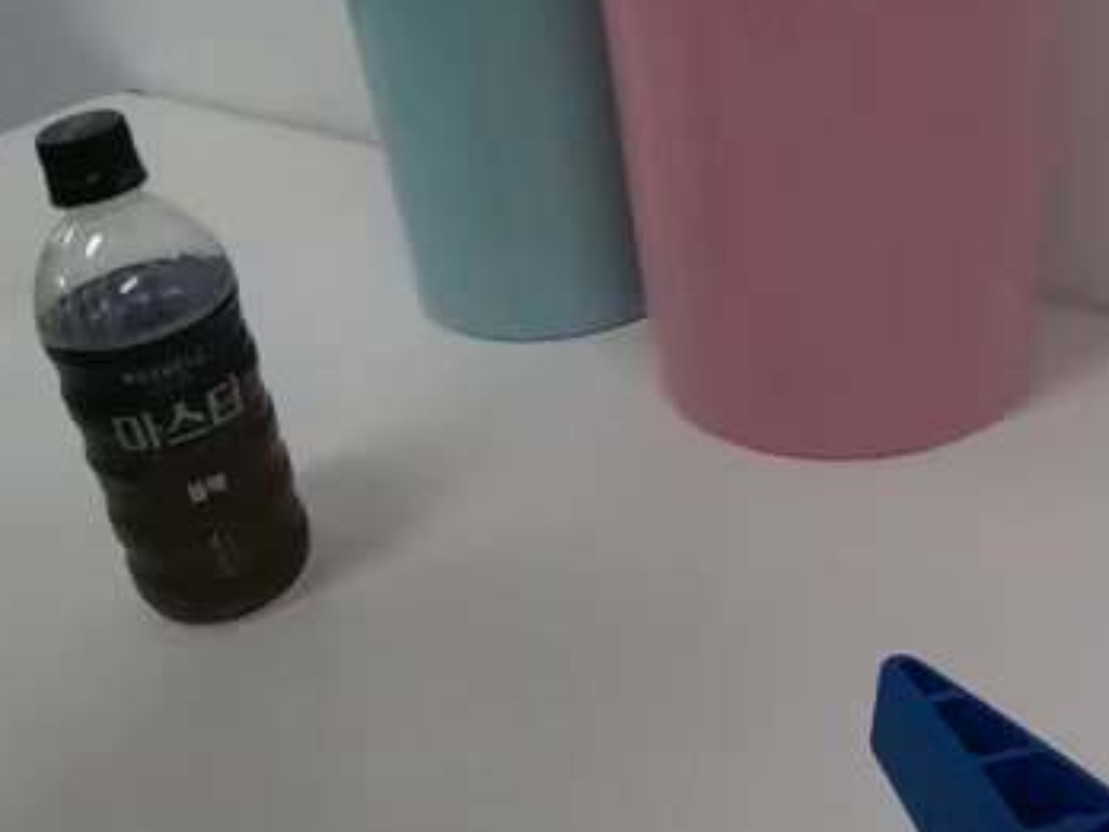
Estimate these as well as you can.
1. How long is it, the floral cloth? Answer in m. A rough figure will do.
I don't see the floral cloth anywhere in the frame.
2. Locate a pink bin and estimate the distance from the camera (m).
x=839, y=106, 0.40 metres
